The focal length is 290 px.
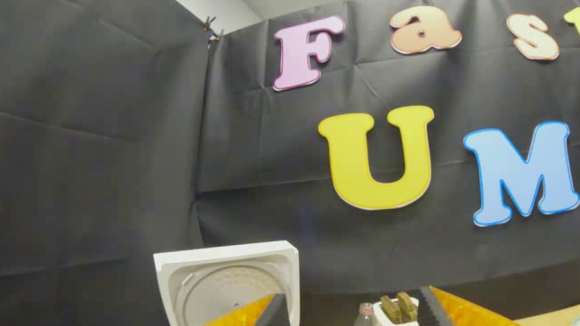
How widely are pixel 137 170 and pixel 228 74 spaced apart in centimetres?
65.6

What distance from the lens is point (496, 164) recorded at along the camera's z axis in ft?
2.179

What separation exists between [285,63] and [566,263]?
51.88 inches

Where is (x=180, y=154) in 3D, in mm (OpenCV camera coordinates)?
(-447, -39, 1108)

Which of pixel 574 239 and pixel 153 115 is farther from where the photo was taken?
pixel 153 115

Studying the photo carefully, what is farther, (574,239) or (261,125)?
(261,125)

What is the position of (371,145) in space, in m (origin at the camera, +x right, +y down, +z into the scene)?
(0.251, -0.063, 0.864)

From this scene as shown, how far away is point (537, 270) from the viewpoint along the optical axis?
0.549 meters

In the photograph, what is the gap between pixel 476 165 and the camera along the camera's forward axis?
0.696 m

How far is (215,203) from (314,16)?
987 millimetres

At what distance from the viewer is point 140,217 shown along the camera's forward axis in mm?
867

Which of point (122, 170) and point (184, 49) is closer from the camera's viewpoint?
point (122, 170)

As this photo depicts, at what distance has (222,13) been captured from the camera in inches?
95.11

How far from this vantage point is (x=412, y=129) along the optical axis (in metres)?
0.798

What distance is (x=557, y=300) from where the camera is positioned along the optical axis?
1.606 feet

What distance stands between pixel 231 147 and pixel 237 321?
1048mm

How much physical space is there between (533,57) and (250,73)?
1115mm

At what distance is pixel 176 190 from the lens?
3.444 feet

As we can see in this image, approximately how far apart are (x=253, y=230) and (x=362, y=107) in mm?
608

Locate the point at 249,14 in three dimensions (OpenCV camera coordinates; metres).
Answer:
(-0.562, -1.929, 2.922)

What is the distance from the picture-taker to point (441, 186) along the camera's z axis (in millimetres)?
736

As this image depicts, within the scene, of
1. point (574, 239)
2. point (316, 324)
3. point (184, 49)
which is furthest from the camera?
point (184, 49)

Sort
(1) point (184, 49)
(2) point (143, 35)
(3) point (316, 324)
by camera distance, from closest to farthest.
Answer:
1. (3) point (316, 324)
2. (2) point (143, 35)
3. (1) point (184, 49)
